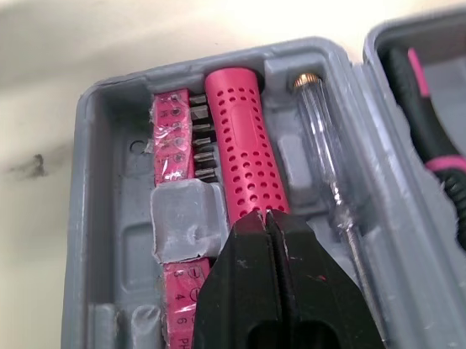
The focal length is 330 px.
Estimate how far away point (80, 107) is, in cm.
14.4
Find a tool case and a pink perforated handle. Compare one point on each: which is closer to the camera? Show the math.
Tool case: at (442, 315), depth: about 9.3 cm
Pink perforated handle: at (252, 182), depth: about 11.9 cm
Comparison: 9.3 < 11.9
Answer: tool case
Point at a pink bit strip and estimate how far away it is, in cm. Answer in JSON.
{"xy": [413, 57], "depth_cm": 13.5}
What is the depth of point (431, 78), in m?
0.13
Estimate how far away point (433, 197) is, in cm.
11.0
